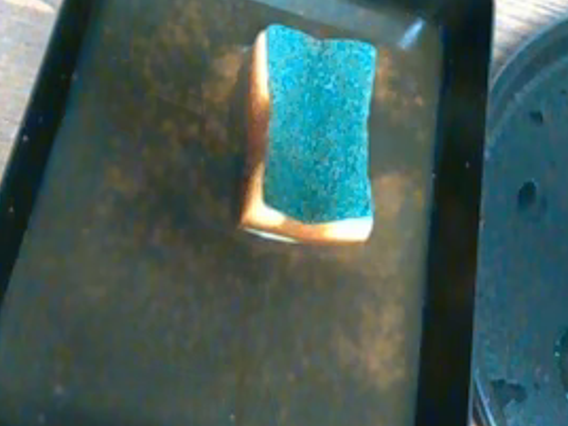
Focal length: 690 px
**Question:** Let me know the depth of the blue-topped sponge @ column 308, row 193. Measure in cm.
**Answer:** Approximately 28.2 cm

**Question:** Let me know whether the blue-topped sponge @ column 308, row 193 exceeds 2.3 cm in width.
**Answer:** Yes

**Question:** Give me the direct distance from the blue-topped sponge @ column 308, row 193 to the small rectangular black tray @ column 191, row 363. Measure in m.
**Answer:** Approximately 0.083 m

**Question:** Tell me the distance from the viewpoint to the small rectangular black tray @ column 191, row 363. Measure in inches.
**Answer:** Approximately 10.8 in

